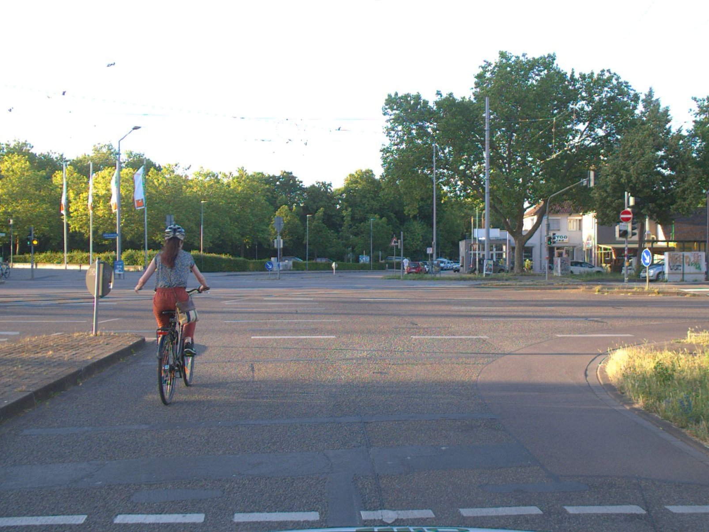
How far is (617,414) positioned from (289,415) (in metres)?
3.28

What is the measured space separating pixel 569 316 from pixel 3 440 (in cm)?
1382

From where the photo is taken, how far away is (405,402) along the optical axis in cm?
758

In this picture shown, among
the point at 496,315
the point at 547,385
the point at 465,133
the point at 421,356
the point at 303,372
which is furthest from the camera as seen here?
the point at 465,133

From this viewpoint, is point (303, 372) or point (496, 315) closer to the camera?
point (303, 372)

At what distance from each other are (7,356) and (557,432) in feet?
24.1

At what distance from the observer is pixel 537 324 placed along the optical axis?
51.3 feet

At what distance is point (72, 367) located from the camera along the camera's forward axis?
29.0ft

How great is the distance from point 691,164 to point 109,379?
58044 mm

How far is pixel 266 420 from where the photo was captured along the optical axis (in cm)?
666

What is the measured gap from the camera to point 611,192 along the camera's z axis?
1885 inches

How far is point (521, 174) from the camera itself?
51728 millimetres

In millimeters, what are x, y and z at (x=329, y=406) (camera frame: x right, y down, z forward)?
(-261, 1374, 7360)

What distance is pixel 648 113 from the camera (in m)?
48.5

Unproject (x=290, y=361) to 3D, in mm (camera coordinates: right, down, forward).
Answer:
(-936, 1332, 10449)

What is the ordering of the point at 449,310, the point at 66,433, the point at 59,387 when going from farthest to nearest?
the point at 449,310
the point at 59,387
the point at 66,433

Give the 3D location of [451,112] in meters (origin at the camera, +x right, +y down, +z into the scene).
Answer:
(7.49, -11.23, 54.76)

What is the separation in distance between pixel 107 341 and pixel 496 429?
711cm

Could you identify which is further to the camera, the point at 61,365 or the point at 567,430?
the point at 61,365

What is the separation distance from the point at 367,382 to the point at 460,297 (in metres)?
14.5

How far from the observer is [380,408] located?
7.33 metres

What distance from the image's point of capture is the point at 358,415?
696 centimetres
